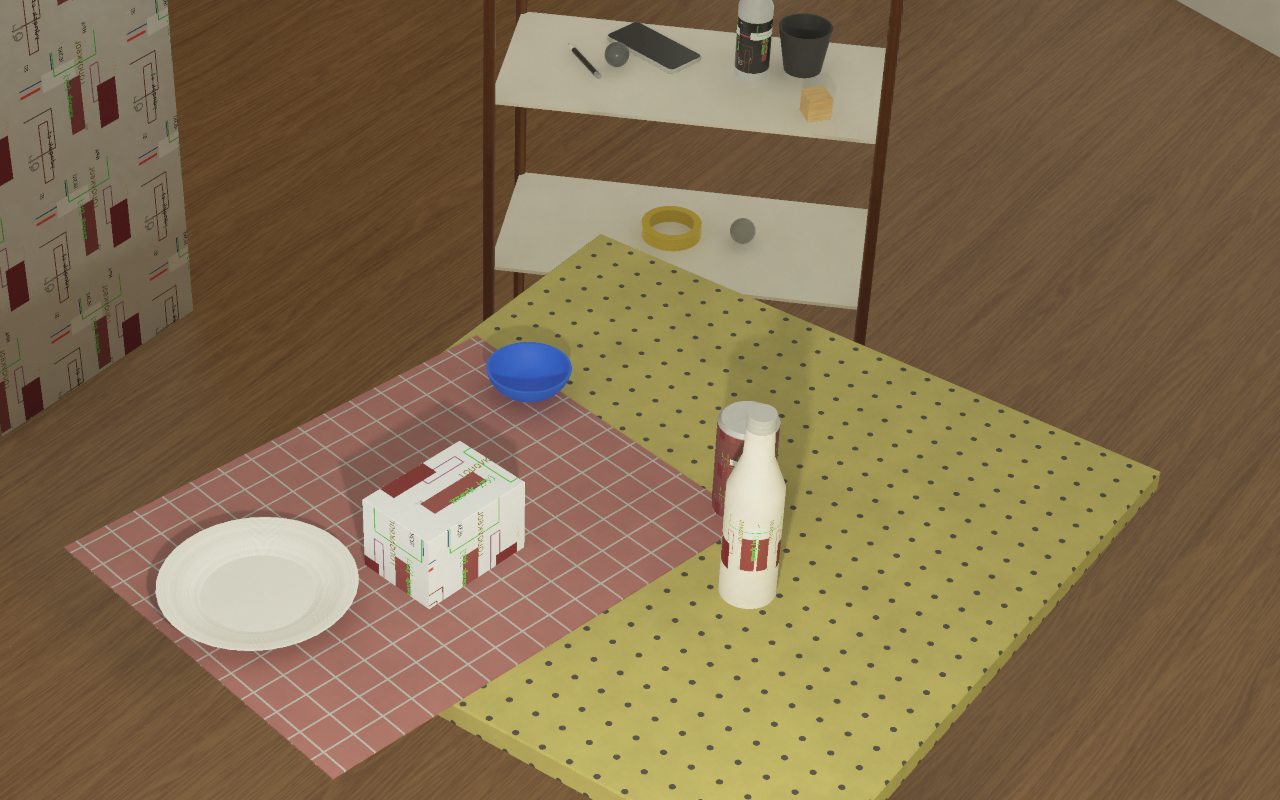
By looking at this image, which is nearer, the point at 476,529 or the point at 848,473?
the point at 476,529

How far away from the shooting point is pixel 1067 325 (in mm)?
4623

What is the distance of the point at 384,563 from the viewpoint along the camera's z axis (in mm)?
2597

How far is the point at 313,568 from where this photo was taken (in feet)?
8.56

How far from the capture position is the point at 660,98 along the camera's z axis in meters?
3.98

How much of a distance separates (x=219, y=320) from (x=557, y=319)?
5.512 feet

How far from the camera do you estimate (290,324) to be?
178.46 inches

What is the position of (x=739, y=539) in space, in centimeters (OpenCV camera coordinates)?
(10.0, 14.0, 254.5)

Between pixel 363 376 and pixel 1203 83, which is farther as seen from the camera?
pixel 1203 83

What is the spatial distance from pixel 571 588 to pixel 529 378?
0.36 m

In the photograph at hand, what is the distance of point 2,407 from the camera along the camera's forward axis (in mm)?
4213

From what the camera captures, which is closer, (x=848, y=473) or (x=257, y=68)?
(x=848, y=473)

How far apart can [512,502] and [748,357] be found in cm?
45.3

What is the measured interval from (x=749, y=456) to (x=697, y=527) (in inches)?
8.50

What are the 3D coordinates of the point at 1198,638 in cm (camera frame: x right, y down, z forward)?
(87.3, 37.3, 396.4)

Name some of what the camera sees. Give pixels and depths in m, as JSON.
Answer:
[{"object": "bowl", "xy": [529, 371], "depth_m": 2.893}, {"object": "box", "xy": [444, 524], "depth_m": 2.544}]

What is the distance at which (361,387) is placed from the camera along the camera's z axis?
14.416 ft

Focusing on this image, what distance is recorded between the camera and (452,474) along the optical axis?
2608mm
